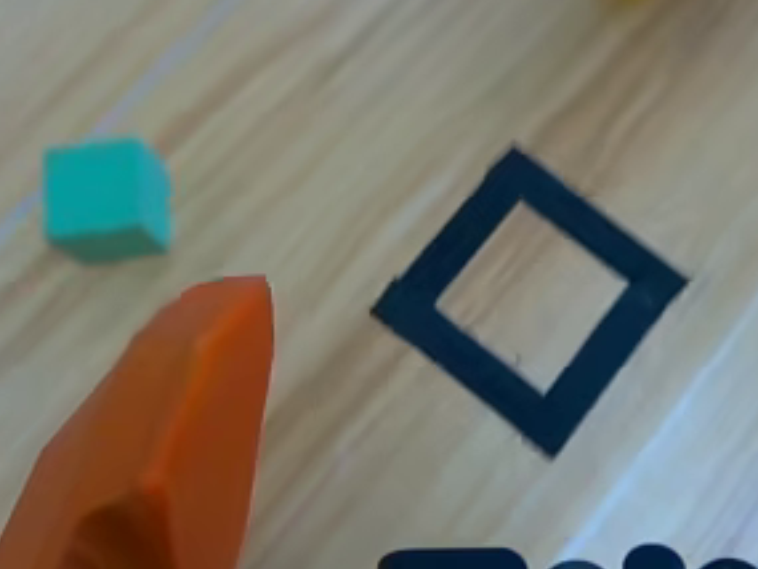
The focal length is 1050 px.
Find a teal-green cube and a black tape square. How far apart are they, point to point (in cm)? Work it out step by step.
Teal-green cube: at (105, 187), depth ≈ 43.5 cm
Black tape square: at (549, 413), depth ≈ 45.2 cm
Gap in the image plane ≈ 20.9 cm
Depth gap = 45.2 - 43.5 = 1.7 cm
Straight-line distance = sqrt(gap in the image plane^2 + depth gap^2) = sqrt(20.9^2 + 1.7^2) = 21.0 cm
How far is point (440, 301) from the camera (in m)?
0.465
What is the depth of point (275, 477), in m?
0.442
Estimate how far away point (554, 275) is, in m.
0.469
